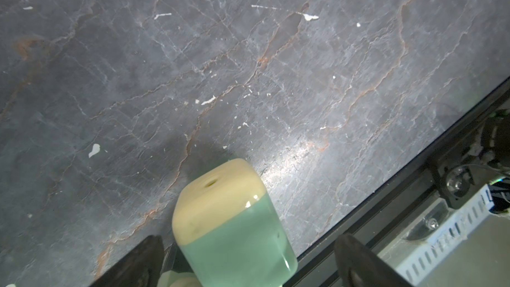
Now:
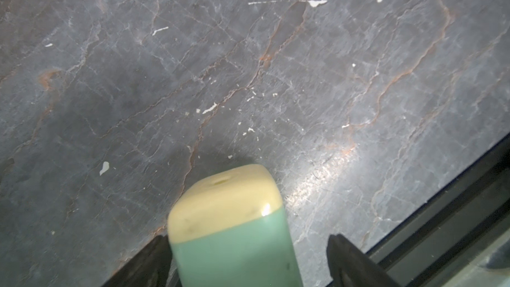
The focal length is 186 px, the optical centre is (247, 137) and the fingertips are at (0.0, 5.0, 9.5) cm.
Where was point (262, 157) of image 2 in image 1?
[253, 150]
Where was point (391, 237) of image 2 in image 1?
[347, 218]
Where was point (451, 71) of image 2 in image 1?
[401, 92]
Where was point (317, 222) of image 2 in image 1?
[294, 206]
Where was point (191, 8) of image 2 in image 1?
out of view
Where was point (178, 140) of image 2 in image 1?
[175, 128]
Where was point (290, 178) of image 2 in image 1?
[275, 169]
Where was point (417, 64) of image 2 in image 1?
[379, 83]
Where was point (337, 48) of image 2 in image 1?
[323, 60]
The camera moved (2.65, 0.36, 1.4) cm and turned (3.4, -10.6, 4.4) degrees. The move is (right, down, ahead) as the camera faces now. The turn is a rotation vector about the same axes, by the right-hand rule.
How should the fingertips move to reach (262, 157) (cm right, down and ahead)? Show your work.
Same point in image 1: (253, 150)
Lens distortion: small
Without the rotation = (253, 150) rotated by (-3.4, 10.6, -4.4) degrees = (290, 160)
Shift in x = 290 - 262 = 28 px
Pixels from centre = 290 - 247 = 43 px
Depth = (focal length · move right - pixels from centre · move ahead) / shift = (186 · 2.65 - 43 · 1.4) / 28 = (492.9 - 60.2) / 28 = 432.7 / 28 = 15.5 cm
Right of the camera = (x - centre x) · depth / focal length = (262 - 247) · 15.5 / 186 = 1.2 cm
Down from the camera = (y - centre y) · depth / focal length = (157 - 137) · 15.5 / 186 = 1.7 cm
Offset = (right, down, depth) - fingertips = (1.2, 1.7, 15.5) - (0.0, 5.0, 9.5) = (1.2, -3.3, 6.0) cm
If I closed now, would that point be between the fingertips? no
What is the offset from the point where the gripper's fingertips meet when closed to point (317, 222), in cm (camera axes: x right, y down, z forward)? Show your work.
Same point in image 1: (294, 206)
Lens distortion: small
Without the rotation = (294, 206) rotated by (-3.4, 10.6, -4.4) degrees = (341, 219)
Shift in x = 341 - 317 = 24 px
Pixels from centre = 341 - 247 = 94 px
Depth = (focal length · move right - pixels from centre · move ahead) / shift = (186 · 2.65 - 94 · 1.4) / 24 = (492.9 - 131.6) / 24 = 361.3 / 24 = 15.1 cm
Right of the camera ≈ 5.6 cm
Down from the camera ≈ 6.4 cm
Offset = (right, down, depth) - fingertips = (5.6, 6.4, 15.1) - (0.0, 5.0, 9.5) = (5.6, 1.4, 5.6) cm
If I closed now, would that point be between the fingertips? no
